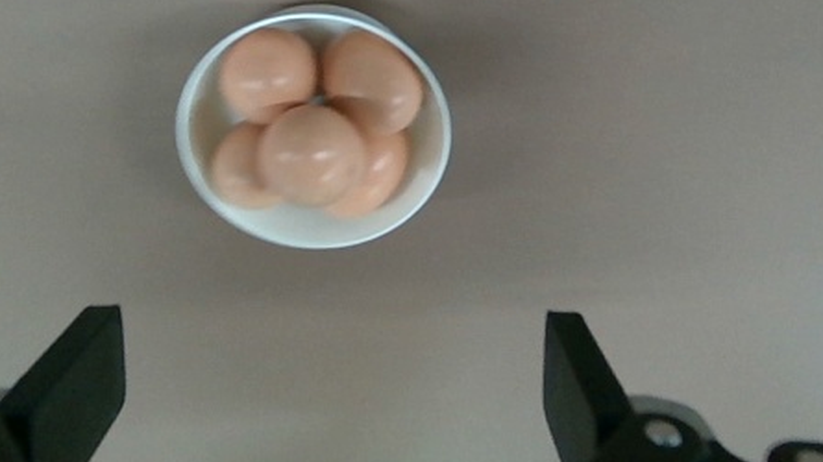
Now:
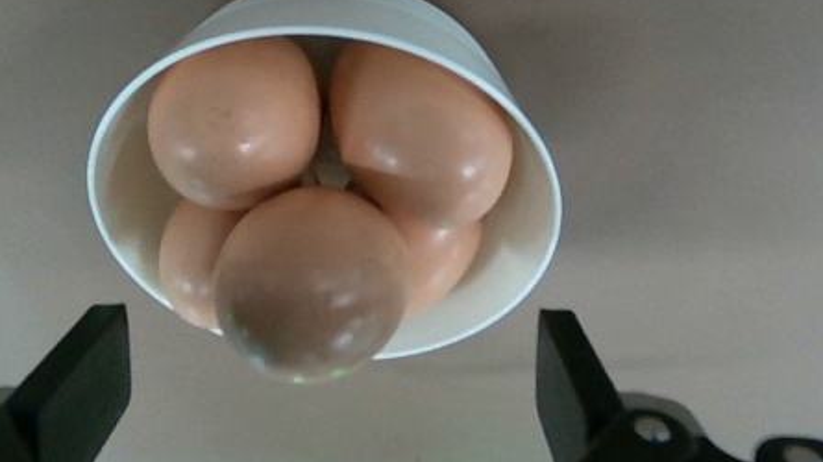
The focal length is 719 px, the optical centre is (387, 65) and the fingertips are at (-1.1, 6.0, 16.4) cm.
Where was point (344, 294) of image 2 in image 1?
[326, 152]
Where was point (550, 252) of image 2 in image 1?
[444, 162]
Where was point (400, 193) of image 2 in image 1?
[357, 107]
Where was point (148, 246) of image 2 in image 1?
[206, 165]
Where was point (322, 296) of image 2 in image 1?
[313, 153]
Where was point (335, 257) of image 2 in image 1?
[322, 134]
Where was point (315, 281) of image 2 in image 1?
[311, 145]
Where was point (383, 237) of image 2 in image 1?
[348, 130]
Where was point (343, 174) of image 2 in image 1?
[327, 101]
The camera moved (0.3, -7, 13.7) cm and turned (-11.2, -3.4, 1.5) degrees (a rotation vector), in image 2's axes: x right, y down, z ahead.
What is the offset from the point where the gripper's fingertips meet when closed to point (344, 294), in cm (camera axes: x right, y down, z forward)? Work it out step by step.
Match in image 1: (326, 152)
Lens distortion: small
Without the rotation = (326, 152) rotated by (11.2, 3.4, -1.5) degrees = (370, 12)
Parallax in y = 12 - 294 = -282 px
Pixels from centre = 12 - 65 = -53 px
Depth = (focal length × move down - pixels from centre × move ahead) / parallax = (719 × (-7) - (-53) × 13.7) / (-282) = (-5033 - (-726.1)) / (-282) = -4306.9 / (-282) = 15.3 cm
Right of the camera = (x - centre x) × depth / focal length = (344 - 387) × 15.3 / 719 = -0.9 cm
Down from the camera = (y - centre y) × depth / focal length = (294 - 65) × 15.3 / 719 = 4.9 cm
From the fingertips = (right, down, depth) - fingertips = (-0.9, 4.9, 15.3) - (-1.1, 6.0, 16.4) = (0.2, -1.1, -1.1) cm
Between the fingers? maybe
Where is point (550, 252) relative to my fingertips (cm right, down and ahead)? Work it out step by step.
Match in image 1: (444, 162)
Lens distortion: small
Without the rotation = (444, 162) rotated by (11.2, 3.4, -1.5) degrees = (487, 19)
Parallax in y = 19 - 252 = -233 px
Pixels from centre = 19 - 65 = -46 px
Depth = (focal length × move down - pixels from centre × move ahead) / parallax = (719 × (-7) - (-46) × 13.7) / (-233) = (-5033 - (-630.2)) / (-233) = -4402.8 / (-233) = 18.9 cm
Right of the camera = (x - centre x) × depth / focal length = (550 - 387) × 18.9 / 719 = 4.3 cm
Down from the camera = (y - centre y) × depth / focal length = (252 - 65) × 18.9 / 719 = 4.9 cm
From the fingertips = (right, down, depth) - fingertips = (4.3, 4.9, 18.9) - (-1.1, 6.0, 16.4) = (5.4, -1.1, 2.5) cm
Between the fingers? no
